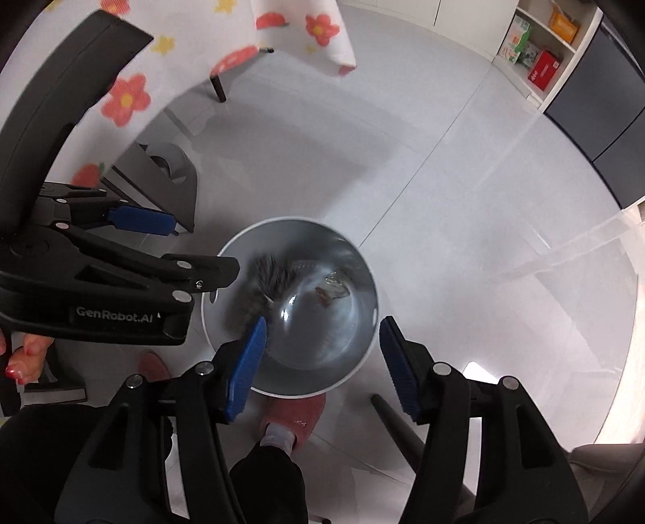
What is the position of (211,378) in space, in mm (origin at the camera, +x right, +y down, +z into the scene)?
(-37, 40, 70)

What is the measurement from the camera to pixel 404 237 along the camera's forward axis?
0.589 meters

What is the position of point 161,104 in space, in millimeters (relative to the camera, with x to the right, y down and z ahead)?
(-171, -166, 184)

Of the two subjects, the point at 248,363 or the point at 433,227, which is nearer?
the point at 248,363

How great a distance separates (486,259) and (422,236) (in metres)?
0.205

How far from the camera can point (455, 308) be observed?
54.3 cm

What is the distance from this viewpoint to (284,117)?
0.699m

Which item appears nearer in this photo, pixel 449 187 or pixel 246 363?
pixel 246 363

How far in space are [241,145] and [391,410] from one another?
31.43 inches

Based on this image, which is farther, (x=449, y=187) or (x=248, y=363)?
(x=449, y=187)

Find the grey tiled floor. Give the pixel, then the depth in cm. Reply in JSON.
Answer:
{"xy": [464, 181], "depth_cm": 63.0}

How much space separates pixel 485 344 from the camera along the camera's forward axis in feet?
1.695

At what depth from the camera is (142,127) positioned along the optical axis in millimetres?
186

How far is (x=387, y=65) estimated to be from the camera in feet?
2.582

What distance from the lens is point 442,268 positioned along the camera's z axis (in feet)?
1.862

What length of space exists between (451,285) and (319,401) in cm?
41.5

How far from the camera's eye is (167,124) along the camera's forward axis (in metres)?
0.735

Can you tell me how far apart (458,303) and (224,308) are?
1.731ft
